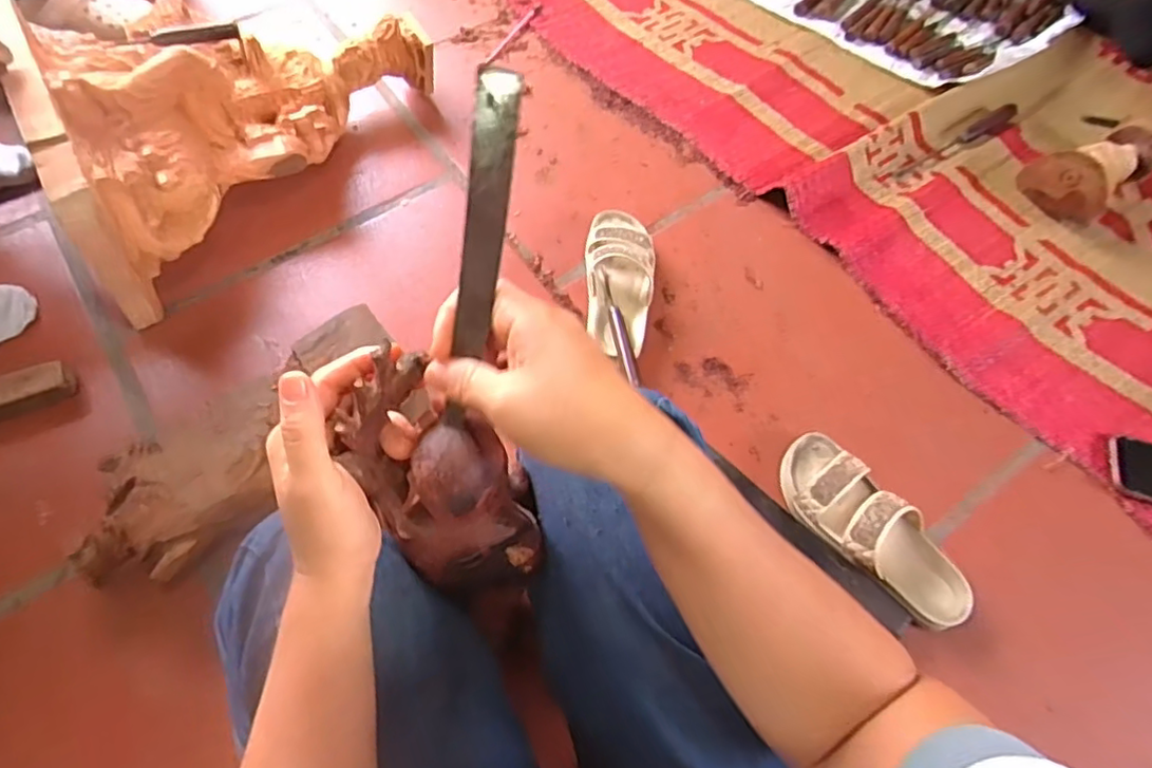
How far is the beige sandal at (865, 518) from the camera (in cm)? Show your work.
Opposite edges: (785, 452), (971, 614)
Real size across the line of sight ≈ 26.2 cm
Size in pixels = sqrt((971 - 785)^2 + (614 - 452)^2) = 247 px
Focal length ≈ 650 px
Distance from the camera = focal length * real size / size in pixels = 650 * 26.2 / 247 = 68.9 cm
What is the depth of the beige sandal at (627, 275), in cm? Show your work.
Opposite edges: (618, 209), (618, 359)
Real size across the line of sight ≈ 19.9 cm
Size in pixels = 359 - 209 = 150 px
Distance from the camera = focal length * real size / size in pixels = 650 * 19.9 / 150 = 86.2 cm
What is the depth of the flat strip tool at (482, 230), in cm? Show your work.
Opposite edges: (502, 67), (466, 358)
Real size across the line of sight ≈ 13.9 cm
Size in pixels = sqrt((502 - 466)^2 + (358 - 67)^2) = 293 px
Distance from the camera = focal length * real size / size in pixels = 650 * 13.9 / 293 = 30.8 cm
